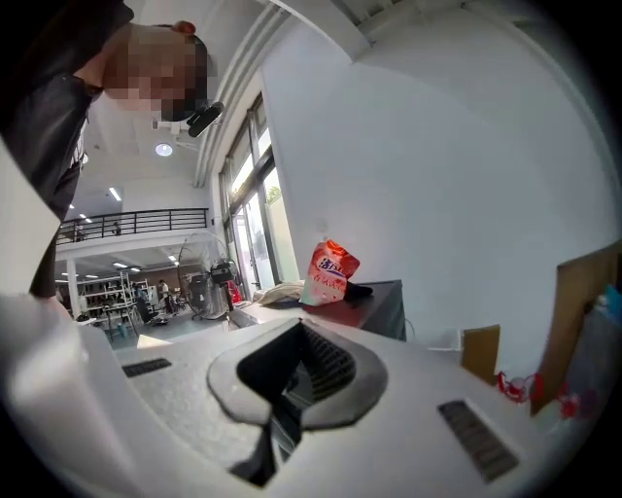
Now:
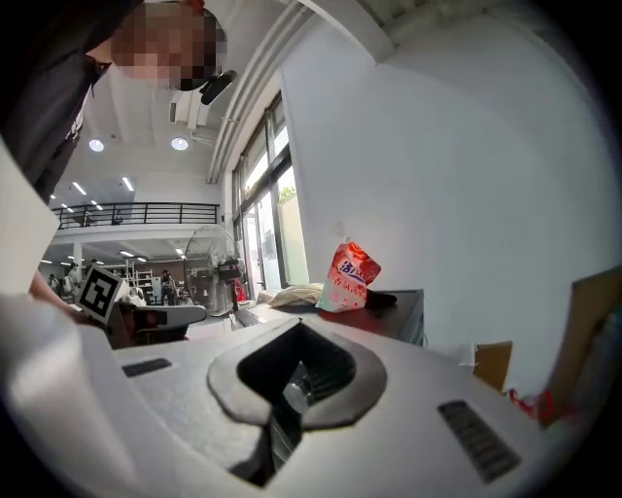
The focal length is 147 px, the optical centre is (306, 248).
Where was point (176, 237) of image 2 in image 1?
[167, 245]
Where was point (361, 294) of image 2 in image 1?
[339, 287]
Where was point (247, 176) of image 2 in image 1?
[233, 178]
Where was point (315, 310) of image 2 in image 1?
[299, 305]
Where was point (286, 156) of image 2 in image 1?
[270, 156]
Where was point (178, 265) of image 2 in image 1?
[172, 272]
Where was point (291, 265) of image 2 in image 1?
[282, 263]
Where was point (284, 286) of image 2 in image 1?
[276, 285]
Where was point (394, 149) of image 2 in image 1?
[370, 146]
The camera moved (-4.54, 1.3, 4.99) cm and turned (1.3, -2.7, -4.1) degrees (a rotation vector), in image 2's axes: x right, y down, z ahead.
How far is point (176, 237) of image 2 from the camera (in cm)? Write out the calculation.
In image 1: (167, 245)
Lens distortion: too large to triangulate
Depth by eye ~ 390.5 cm
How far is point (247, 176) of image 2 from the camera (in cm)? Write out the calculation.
In image 1: (233, 178)
Lens distortion: too large to triangulate
Depth by eye ~ 350.2 cm
